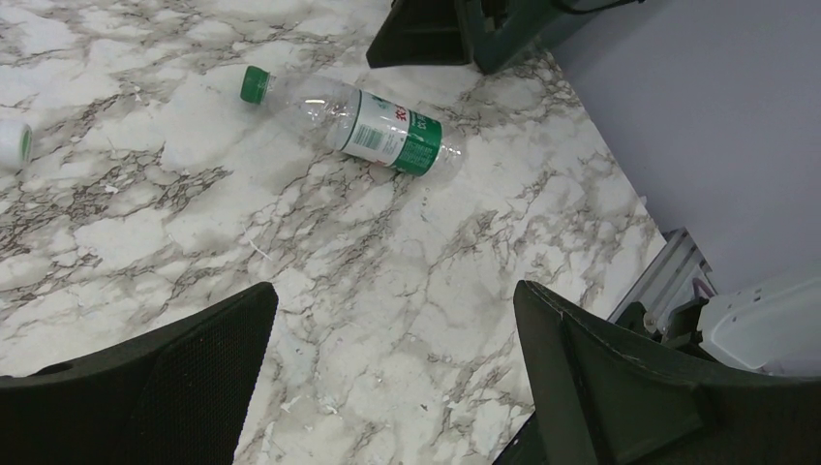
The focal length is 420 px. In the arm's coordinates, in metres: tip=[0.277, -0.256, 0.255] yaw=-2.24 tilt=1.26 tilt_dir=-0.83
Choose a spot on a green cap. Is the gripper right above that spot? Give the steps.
Green cap: pixel (255, 81)
Spot straight below the gripper: (267, 347)
Gap right in the image ≈ -0.045 m
Gap up in the image ≈ 0.221 m
Image right, in the arm's axes = (cos(yaw), sin(yaw)) = (cos(-2.24), sin(-2.24)) = (-0.620, -0.784)
Image up, in the arm's axes = (-sin(yaw), cos(yaw)) = (0.784, -0.620)
Move = gap right × image right + gap up × image up = -0.045 × (-0.620, -0.784) + 0.221 × (0.784, -0.620) = (0.201, -0.102) m
Goal = tip + move = (0.277, -0.256) + (0.201, -0.102) = (0.478, -0.358) m
Distance to move = √(0.201² + (-0.102)²) = 0.225 m
Lined up (within 0.02 m)? 0.225 ≥ 0.02, so no
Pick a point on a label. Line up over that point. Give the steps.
Label: pixel (394, 138)
Spot straight below the gripper: (267, 347)
Gap right in the image ≈ 0.086 m
Gap up in the image ≈ 0.196 m
Image right, in the arm's axes = (cos(yaw), sin(yaw)) = (cos(-2.24), sin(-2.24)) = (-0.620, -0.784)
Image up, in the arm's axes = (-sin(yaw), cos(yaw)) = (0.784, -0.620)
Move = gap right × image right + gap up × image up = 0.086 × (-0.620, -0.784) + 0.196 × (0.784, -0.620) = (0.100, -0.189) m
Goal = tip + move = (0.277, -0.256) + (0.100, -0.189) = (0.377, -0.445) m
Distance to move = √(0.100² + (-0.189)²) = 0.214 m
Lined up to begin with (within 0.02 m)? 0.214 ≥ 0.02, so no
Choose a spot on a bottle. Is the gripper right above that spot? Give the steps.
Bottle: pixel (369, 128)
Spot straight below the gripper: (267, 347)
Gap right in the image ≈ 0.060 m
Gap up in the image ≈ 0.199 m
Image right, in the arm's axes = (cos(yaw), sin(yaw)) = (cos(-2.24), sin(-2.24)) = (-0.620, -0.784)
Image up, in the arm's axes = (-sin(yaw), cos(yaw)) = (0.784, -0.620)
Move = gap right × image right + gap up × image up = 0.060 × (-0.620, -0.784) + 0.199 × (0.784, -0.620) = (0.119, -0.170) m
Goal = tip + move = (0.277, -0.256) + (0.119, -0.170) = (0.396, -0.426) m
Distance to move = √(0.119² + (-0.170)²) = 0.208 m
Lined up (within 0.02 m)? 0.208 ≥ 0.02, so no
